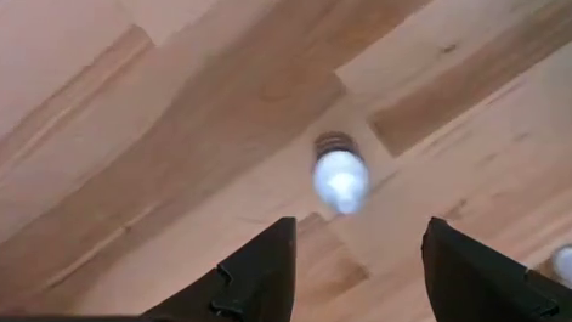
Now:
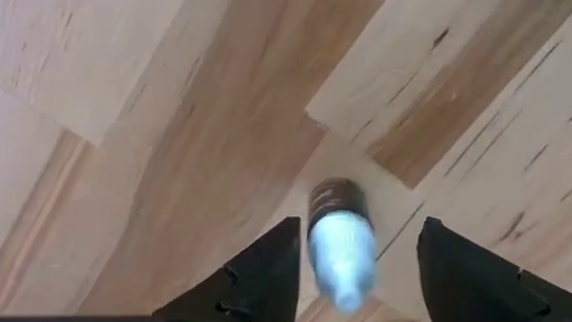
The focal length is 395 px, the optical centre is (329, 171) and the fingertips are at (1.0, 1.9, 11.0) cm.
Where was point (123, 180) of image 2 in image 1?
[168, 82]
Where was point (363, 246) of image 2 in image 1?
[350, 189]
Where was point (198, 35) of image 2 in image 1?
out of view
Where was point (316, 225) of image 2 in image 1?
[321, 159]
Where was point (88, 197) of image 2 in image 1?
[132, 88]
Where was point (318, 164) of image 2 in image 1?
[331, 117]
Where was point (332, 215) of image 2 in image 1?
[336, 154]
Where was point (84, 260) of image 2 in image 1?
[107, 141]
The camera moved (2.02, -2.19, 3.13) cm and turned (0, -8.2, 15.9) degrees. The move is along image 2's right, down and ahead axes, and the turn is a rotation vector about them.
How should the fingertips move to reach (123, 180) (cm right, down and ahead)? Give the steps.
In image 1: (168, 82)
Lens distortion: small
Without the rotation = (168, 82) rotated by (0, 8.2, -15.9) degrees = (213, 124)
Parallax in x = 213 − 123 = 90 px
Pixels from centre = 213 − 329 = -116 px
Depth = (focal length × move right − pixels from centre × move ahead) / parallax = (395 × 2.02 − (-116) × 3.13) / 90 = (797.9 − (-363.08)) / 90 = 1160.98 / 90 = 12.9 cm
Right of the camera = (x − centre x) × depth / focal length = (123 − 329) × 12.9 / 395 = -6.7 cm
Down from the camera = (y − centre y) × depth / focal length = (180 − 171) × 12.9 / 395 = 0.3 cm
From the fingertips = (right, down, depth) − fingertips = (-6.7, 0.3, 12.9) − (1.0, 1.9, 11.0) = (-7.7, -1.6, 1.9) cm
Between the fingers? no
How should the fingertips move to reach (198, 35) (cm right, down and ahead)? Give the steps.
In image 1: out of view, so can't triangulate
Depth by eye ≈ 11.0 cm
Right of the camera = (x − centre x) × depth / focal length = (198 − 329) × 11.0 / 395 = -3.6 cm
Down from the camera = (y − centre y) × depth / focal length = (35 − 171) × 11.0 / 395 = -3.8 cm
From the fingertips = (right, down, depth) − fingertips = (-3.6, -3.8, 11.0) − (1.0, 1.9, 11.0) = (-4.6, -5.7, 0.0) cm
Between the fingers? no
